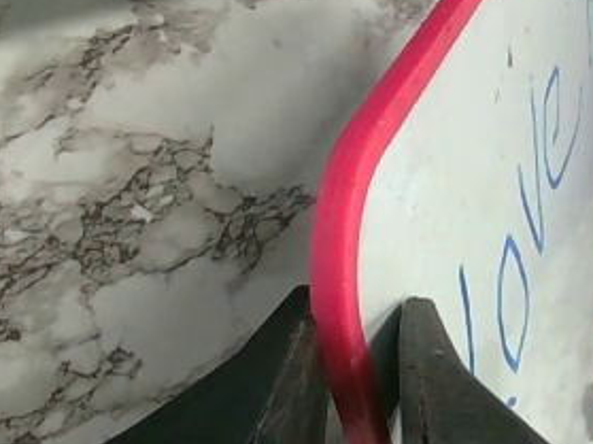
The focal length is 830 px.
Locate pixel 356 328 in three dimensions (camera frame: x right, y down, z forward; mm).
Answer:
(9, 16, 122)

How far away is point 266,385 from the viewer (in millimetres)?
101

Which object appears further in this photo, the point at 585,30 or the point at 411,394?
the point at 585,30

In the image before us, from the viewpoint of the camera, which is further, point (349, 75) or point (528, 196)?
point (349, 75)

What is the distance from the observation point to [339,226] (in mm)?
122

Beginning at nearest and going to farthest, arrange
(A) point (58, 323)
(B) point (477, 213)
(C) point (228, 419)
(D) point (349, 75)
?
(C) point (228, 419) → (B) point (477, 213) → (A) point (58, 323) → (D) point (349, 75)

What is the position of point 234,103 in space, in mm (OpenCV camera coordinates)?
(-26, -52, 372)

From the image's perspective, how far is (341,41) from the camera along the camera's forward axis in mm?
441

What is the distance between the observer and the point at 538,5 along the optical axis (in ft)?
0.781

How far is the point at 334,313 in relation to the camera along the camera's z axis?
120 millimetres

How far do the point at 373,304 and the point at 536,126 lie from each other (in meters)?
0.127

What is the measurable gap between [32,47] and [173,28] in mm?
69

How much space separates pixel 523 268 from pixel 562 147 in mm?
63

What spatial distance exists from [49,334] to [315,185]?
148 mm

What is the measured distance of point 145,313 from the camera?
0.991 feet

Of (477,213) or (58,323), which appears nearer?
(477,213)

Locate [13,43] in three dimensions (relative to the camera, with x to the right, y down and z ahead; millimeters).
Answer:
(-101, -65, 312)

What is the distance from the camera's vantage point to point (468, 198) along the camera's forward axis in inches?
6.91

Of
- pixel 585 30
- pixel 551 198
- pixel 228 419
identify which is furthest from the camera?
pixel 585 30

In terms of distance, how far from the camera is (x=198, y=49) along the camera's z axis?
371 millimetres

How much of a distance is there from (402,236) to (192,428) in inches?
2.49

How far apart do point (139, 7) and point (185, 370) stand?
0.513 feet

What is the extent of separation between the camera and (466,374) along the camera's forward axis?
103mm
